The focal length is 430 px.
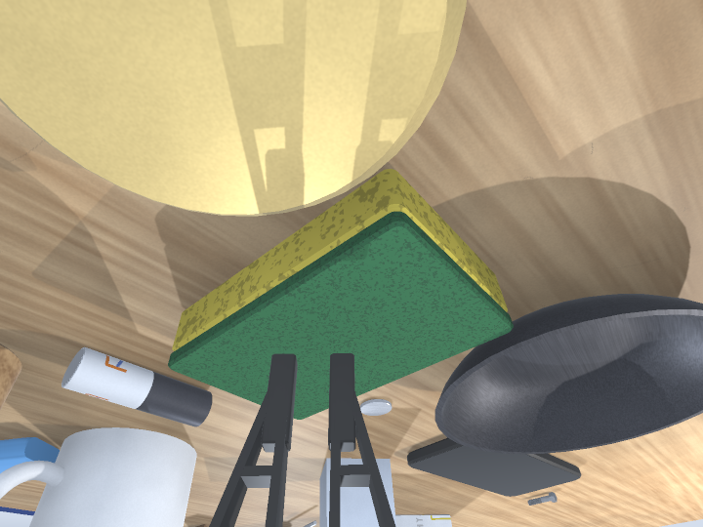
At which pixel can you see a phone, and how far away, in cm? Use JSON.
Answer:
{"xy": [493, 467], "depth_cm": 32.1}

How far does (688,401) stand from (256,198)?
8.99 inches

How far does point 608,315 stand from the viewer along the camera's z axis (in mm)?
142

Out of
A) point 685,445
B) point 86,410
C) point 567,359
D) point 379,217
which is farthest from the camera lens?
point 685,445

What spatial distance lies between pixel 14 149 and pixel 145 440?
19.9cm

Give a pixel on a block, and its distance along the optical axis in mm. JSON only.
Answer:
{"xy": [355, 498], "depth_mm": 299}

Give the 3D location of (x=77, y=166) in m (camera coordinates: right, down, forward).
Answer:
(-0.079, -0.028, 0.125)

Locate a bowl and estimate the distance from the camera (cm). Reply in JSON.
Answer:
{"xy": [579, 377], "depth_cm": 22.8}

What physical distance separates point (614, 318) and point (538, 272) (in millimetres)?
34

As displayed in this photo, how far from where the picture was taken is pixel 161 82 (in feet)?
0.24

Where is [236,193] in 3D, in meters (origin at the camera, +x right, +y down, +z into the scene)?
(-0.024, -0.015, 0.091)

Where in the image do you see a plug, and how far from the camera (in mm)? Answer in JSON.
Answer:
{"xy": [25, 452], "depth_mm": 256}

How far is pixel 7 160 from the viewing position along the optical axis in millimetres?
123

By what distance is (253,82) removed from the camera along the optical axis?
0.243ft

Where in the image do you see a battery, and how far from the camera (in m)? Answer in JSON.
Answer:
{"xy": [137, 387], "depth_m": 0.197}

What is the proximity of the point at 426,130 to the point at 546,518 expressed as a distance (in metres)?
0.53

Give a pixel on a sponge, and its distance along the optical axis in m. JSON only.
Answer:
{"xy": [346, 300], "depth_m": 0.134}

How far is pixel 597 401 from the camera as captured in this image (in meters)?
0.23

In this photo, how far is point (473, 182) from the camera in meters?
0.14

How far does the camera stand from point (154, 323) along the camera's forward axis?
0.18m

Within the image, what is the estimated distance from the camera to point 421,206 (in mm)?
131

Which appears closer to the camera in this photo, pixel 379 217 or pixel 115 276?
pixel 379 217

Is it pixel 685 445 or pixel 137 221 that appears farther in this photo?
pixel 685 445
